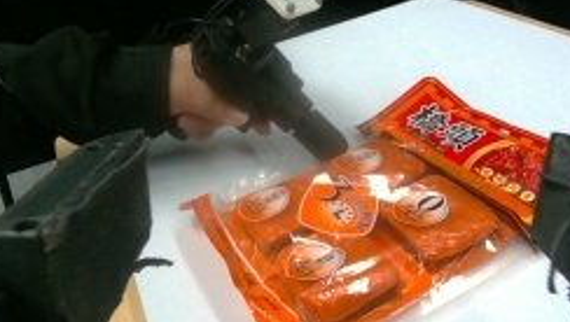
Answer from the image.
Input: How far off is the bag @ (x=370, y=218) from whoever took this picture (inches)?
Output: 13.1 inches
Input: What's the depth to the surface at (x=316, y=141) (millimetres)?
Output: 389 millimetres
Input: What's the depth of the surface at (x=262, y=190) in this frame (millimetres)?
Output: 372 millimetres
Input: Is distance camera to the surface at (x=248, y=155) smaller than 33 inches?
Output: yes
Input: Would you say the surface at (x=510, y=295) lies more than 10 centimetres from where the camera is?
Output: yes
